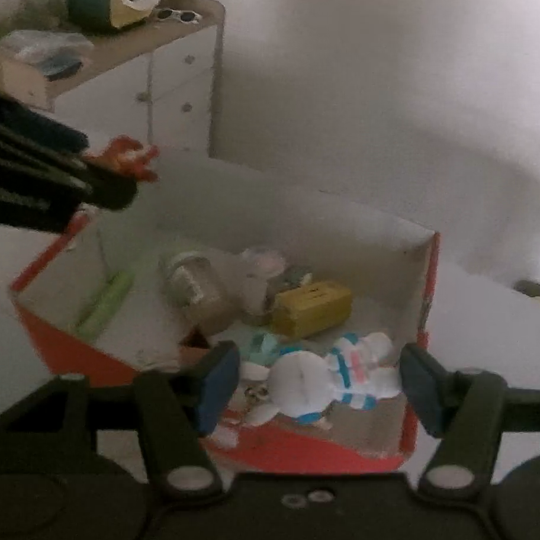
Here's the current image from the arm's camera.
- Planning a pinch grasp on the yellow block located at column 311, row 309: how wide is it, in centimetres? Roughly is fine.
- 4 cm
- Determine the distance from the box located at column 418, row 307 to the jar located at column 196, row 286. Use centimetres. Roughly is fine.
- 18 cm
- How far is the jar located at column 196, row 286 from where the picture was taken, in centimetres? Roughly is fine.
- 35 cm
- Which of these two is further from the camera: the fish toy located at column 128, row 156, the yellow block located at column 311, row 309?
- the yellow block
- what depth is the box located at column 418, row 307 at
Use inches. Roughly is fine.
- 13 in
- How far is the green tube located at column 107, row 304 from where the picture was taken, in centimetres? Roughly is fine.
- 36 cm
